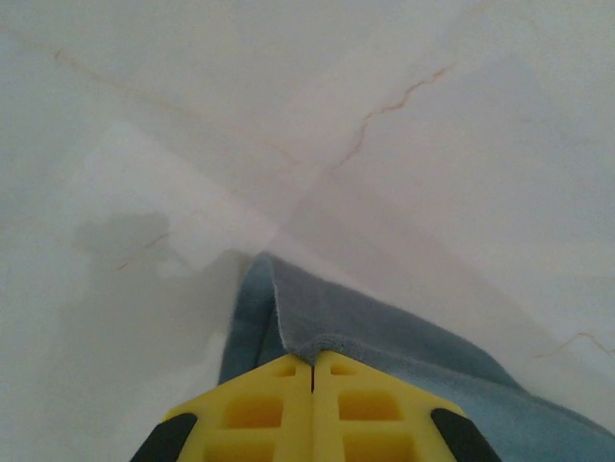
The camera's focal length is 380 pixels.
pixel [306, 210] range from camera: 0.179 metres
straight-line distance pixel [106, 261] to pixel [231, 417]: 0.101 metres
pixel [153, 233] camera depth: 0.151 metres
pixel [231, 417] range from camera: 0.067 metres
estimated depth of pixel [65, 81]: 0.139 metres
camera-to-pixel [256, 335] distance: 0.164 metres
foreground pick, pixel [489, 420] vs pixel [106, 261]: pixel [106, 261]
